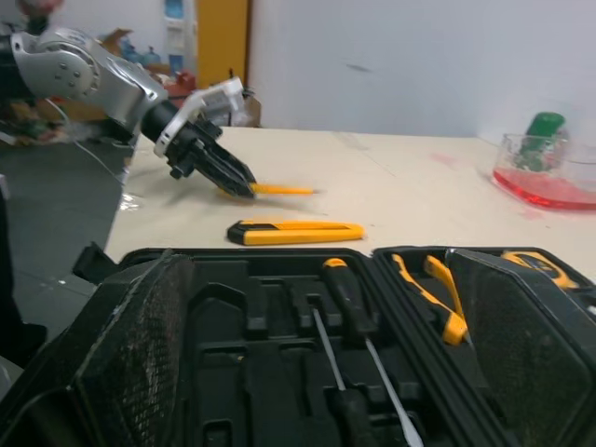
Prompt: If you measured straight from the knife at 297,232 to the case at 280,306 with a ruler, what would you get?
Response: 11.5 cm

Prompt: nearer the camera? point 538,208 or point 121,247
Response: point 121,247

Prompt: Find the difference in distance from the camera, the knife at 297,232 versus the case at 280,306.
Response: 10.2 cm

